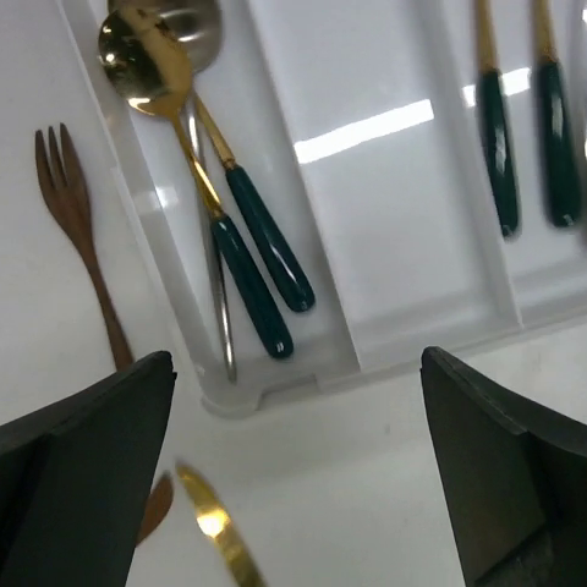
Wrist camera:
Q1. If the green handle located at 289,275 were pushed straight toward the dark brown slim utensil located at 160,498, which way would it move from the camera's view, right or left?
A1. left

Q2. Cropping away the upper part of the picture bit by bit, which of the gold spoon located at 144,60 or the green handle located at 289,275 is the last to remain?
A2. the green handle

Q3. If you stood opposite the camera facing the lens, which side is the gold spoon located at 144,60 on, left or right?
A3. right

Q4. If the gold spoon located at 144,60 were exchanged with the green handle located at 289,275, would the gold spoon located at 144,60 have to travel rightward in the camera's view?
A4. yes

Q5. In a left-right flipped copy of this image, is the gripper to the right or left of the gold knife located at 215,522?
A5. left

